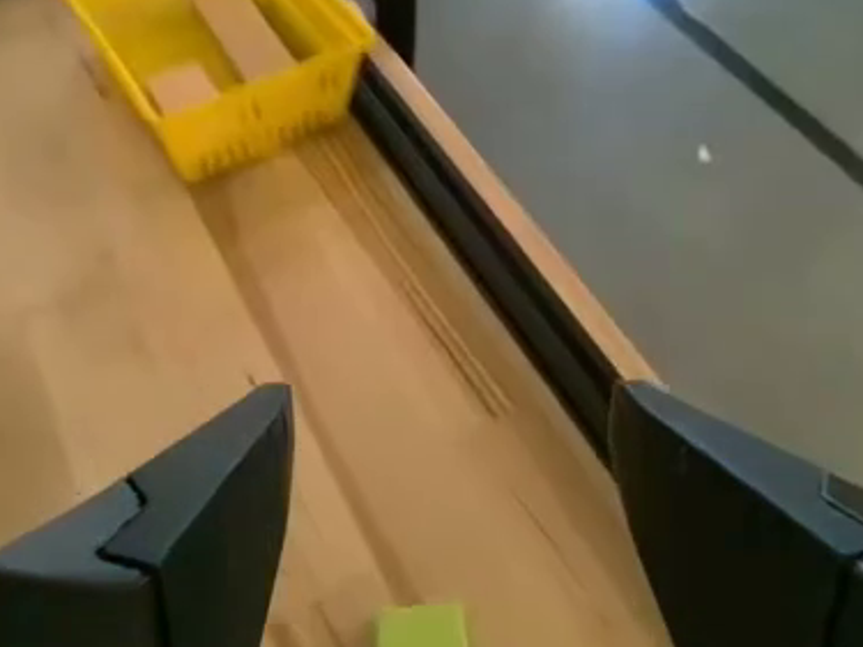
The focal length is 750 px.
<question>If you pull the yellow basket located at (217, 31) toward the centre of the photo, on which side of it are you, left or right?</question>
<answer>right</answer>
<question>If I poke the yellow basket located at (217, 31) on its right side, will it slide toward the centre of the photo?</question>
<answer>no</answer>
